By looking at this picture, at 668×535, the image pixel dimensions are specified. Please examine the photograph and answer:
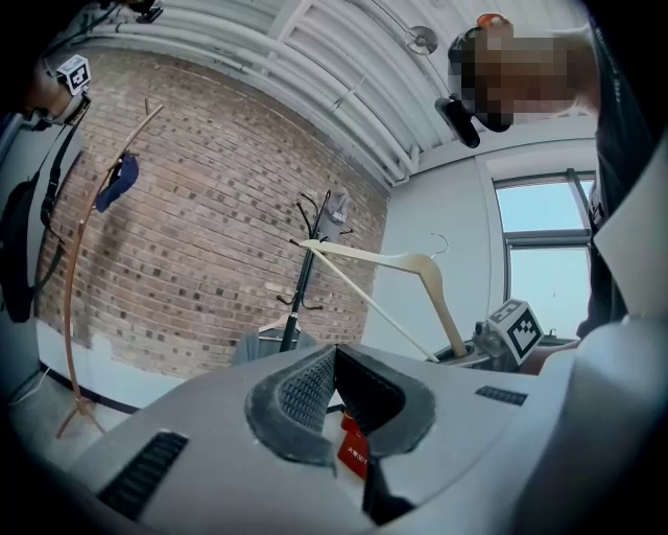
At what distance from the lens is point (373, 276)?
163.1 cm

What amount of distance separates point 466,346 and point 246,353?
893mm

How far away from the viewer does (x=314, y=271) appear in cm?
120.5

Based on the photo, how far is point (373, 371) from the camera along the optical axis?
2.57 inches

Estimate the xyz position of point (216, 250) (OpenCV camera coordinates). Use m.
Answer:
(-0.689, -0.098, 0.793)

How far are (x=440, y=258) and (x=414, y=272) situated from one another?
126.5 cm

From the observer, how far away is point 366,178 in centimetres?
158.5

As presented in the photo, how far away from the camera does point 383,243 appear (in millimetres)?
1717

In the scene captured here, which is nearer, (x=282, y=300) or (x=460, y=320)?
(x=282, y=300)

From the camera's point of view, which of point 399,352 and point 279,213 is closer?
point 279,213

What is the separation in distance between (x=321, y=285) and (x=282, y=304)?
346mm

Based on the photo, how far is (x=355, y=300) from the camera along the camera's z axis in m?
1.473

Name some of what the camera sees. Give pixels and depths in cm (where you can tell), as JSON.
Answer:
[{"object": "curved wooden stand", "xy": [70, 282]}, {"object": "hanger", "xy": [418, 270]}, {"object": "window", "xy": [537, 272]}, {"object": "rack", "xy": [304, 282], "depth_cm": 82.8}]

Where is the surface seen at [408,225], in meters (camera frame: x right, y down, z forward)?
(0.792, -0.450, 1.570)

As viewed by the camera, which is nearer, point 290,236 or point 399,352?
point 290,236

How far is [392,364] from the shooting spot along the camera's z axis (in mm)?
71

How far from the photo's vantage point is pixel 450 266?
1.182 m

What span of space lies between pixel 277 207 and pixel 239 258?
0.428 metres
